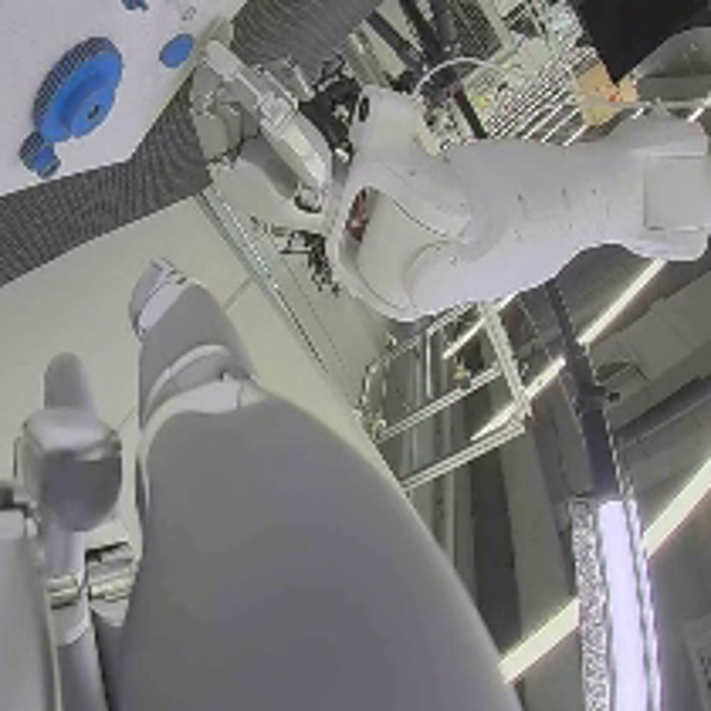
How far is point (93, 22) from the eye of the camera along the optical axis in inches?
8.16

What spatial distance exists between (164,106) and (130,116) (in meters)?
0.051

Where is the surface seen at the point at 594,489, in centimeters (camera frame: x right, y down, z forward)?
(39.1, 14.9, 70.2)

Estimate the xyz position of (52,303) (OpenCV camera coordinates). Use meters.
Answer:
(-0.773, -0.140, 1.020)

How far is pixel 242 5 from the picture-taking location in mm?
342

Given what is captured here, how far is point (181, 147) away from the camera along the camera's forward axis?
0.527 m

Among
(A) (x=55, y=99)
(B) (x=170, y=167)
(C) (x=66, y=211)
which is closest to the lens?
(A) (x=55, y=99)

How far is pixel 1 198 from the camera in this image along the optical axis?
26.0cm

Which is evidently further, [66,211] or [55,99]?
[66,211]

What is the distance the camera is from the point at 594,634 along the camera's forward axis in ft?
1.995

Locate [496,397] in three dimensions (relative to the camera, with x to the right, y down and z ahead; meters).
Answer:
(1.028, 0.216, 3.376)

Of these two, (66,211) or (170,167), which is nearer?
(66,211)

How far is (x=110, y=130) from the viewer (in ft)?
1.077

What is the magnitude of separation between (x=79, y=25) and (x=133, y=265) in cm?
113.3

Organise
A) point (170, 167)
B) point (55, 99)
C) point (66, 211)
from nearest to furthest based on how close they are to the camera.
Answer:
point (55, 99) → point (66, 211) → point (170, 167)

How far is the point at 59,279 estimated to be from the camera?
1048 millimetres

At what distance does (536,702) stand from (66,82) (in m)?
2.716

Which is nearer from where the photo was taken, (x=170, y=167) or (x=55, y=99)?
(x=55, y=99)

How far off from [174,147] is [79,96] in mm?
297

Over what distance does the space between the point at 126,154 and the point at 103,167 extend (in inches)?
1.08

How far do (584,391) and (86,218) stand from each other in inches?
31.22

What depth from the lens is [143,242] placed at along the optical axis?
4.156 feet

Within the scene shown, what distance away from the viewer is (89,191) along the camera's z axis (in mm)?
398
